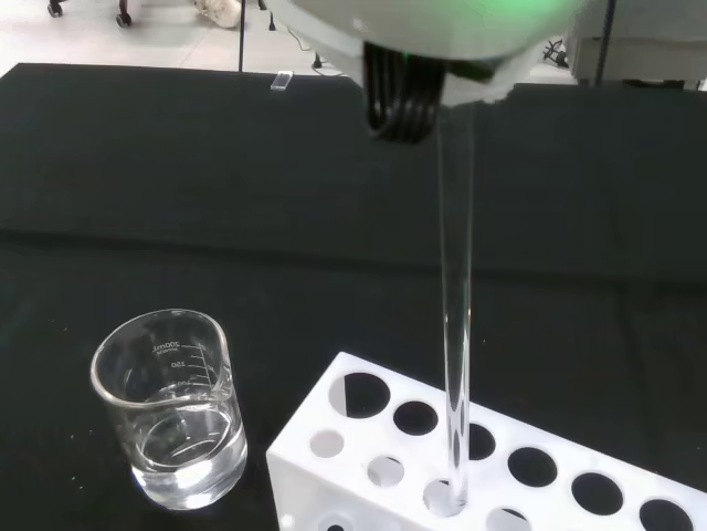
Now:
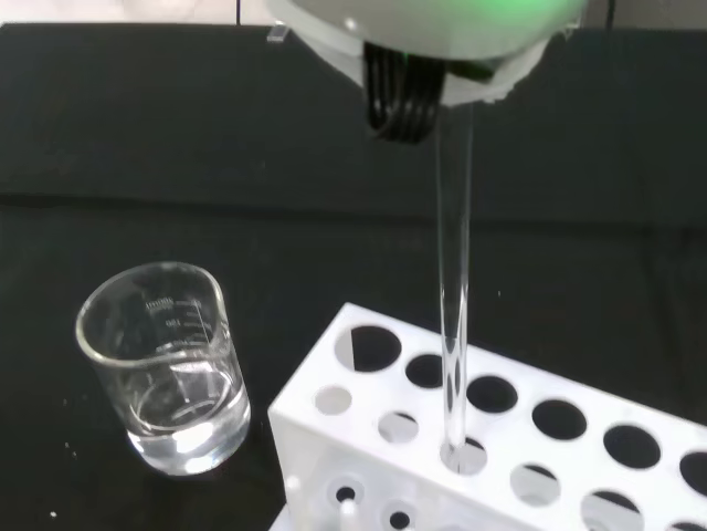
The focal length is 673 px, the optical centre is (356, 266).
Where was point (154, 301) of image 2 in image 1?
[162, 345]
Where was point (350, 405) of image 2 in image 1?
[342, 449]
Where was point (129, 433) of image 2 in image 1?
[134, 468]
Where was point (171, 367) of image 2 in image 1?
[176, 408]
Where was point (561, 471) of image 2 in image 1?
[533, 516]
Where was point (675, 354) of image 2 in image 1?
[646, 404]
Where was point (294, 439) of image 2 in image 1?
[289, 480]
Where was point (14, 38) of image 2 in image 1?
[28, 78]
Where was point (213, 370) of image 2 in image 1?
[214, 410]
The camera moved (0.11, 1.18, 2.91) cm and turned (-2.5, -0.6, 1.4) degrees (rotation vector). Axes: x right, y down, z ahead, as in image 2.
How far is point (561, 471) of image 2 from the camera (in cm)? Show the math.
In image 1: (533, 516)
Lens distortion: small
Without the rotation = (533, 516) rotated by (2.5, 0.6, -1.4) degrees = (543, 479)
Shift in x = 543 - 561 = -18 px
Pixels from centre = 543 - 356 = 187 px
Depth = (focal length * move right - pixels from centre * move ahead) / shift = (673 * 0.11 - 187 * 2.91) / (-18) = (74.03 - 544.17) / (-18) = -470.14 / (-18) = 26.1 cm
